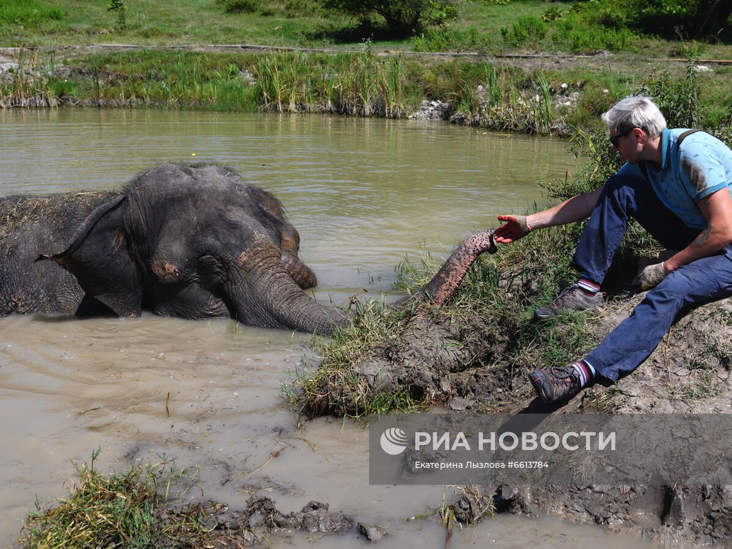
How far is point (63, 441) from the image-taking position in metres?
4.50

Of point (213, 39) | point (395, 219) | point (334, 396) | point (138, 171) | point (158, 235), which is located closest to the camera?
point (334, 396)

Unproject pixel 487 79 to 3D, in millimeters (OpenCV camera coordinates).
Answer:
(3526, -5675, 21532)

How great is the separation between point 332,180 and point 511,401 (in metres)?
9.00

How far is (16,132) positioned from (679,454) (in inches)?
714

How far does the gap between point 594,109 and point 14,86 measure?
18.1m

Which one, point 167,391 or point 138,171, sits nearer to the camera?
point 167,391

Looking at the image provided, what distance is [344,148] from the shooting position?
1652 cm

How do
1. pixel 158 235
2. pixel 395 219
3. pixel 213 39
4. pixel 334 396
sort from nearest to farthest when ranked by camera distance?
1. pixel 334 396
2. pixel 158 235
3. pixel 395 219
4. pixel 213 39

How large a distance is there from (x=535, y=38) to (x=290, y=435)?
2695cm

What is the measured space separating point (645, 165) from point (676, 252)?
63cm

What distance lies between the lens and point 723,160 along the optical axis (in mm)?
4452

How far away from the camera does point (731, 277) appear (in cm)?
439

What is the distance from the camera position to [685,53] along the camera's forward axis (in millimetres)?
24176

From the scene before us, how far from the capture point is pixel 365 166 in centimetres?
1441

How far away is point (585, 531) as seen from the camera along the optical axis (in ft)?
11.6

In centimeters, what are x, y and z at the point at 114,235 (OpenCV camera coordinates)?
(-220, -34, 649)

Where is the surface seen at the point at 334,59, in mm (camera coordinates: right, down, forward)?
(-1077, -7373, 25380)

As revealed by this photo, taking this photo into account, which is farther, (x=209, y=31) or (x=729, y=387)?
(x=209, y=31)

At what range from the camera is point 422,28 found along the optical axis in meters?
32.7

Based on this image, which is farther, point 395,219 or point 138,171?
point 138,171

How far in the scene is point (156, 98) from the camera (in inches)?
992

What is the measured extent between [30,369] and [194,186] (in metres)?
1.98
